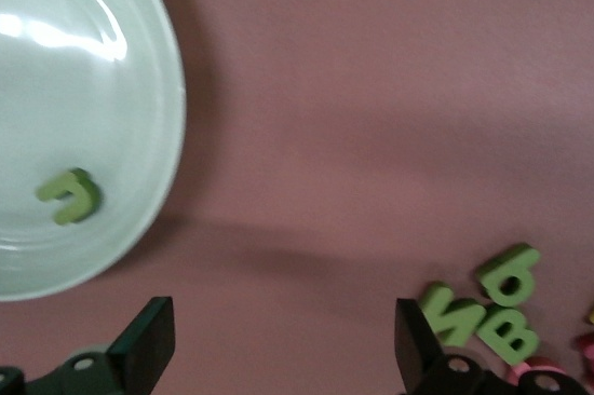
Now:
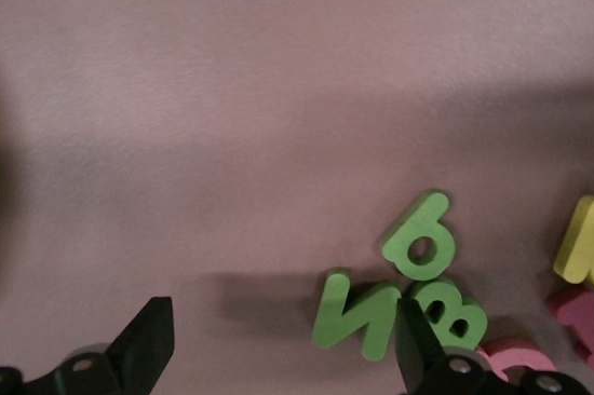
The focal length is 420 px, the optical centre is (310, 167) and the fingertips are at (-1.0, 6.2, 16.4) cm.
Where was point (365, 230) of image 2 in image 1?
[468, 260]
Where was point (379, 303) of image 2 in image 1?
[469, 314]
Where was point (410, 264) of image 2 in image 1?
[498, 293]
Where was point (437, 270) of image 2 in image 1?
[515, 301]
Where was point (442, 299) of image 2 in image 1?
[511, 322]
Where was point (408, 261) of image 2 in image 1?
[497, 290]
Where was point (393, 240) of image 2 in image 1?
[492, 272]
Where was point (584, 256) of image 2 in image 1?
out of view
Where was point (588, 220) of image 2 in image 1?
out of view
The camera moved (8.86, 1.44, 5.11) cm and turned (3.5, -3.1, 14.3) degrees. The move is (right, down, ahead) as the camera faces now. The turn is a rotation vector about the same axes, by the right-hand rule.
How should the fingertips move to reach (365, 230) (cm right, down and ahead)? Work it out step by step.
Same point in image 1: (468, 260)
Lens distortion: small
With the camera's turn undone = (468, 260) rotated by (-3.5, 3.1, -14.3) degrees = (519, 243)
Shift in x = 519 − 365 = 154 px
Pixels from centre = 519 − 310 = 209 px
Depth = (focal length × move right − pixels from centre × move ahead) ÷ shift = (420 × 8.86 − 209 × 5.11) ÷ 154 = (3721.2 − 1067.99) ÷ 154 = 2653.21 ÷ 154 = 17.2 cm
Right of the camera = (x − centre x) × depth ÷ focal length = (365 − 310) × 17.2 ÷ 420 = 2.3 cm
Down from the camera = (y − centre y) × depth ÷ focal length = (230 − 167) × 17.2 ÷ 420 = 2.6 cm
Offset = (right, down, depth) − fingertips = (2.3, 2.6, 17.2) − (-1.0, 6.2, 16.4) = (3.3, -3.6, 0.8) cm
Would the fingertips close on that exact spot? no
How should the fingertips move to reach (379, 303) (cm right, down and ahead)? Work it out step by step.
Same point in image 1: (469, 314)
Lens distortion: small
With the camera's turn undone = (469, 314) rotated by (-3.5, 3.1, -14.3) degrees = (535, 298)
Shift in x = 535 − 379 = 156 px
Pixels from centre = 535 − 310 = 225 px
Depth = (focal length × move right − pixels from centre × move ahead) ÷ shift = (420 × 8.86 − 225 × 5.11) ÷ 156 = (3721.2 − 1149.75) ÷ 156 = 2571.45 ÷ 156 = 16.5 cm
Right of the camera = (x − centre x) × depth ÷ focal length = (379 − 310) × 16.5 ÷ 420 = 2.7 cm
Down from the camera = (y − centre y) × depth ÷ focal length = (303 − 167) × 16.5 ÷ 420 = 5.3 cm
Offset = (right, down, depth) − fingertips = (2.7, 5.3, 16.5) − (-1.0, 6.2, 16.4) = (3.7, -0.9, 0.1) cm
Would the fingertips close on that exact spot? maybe
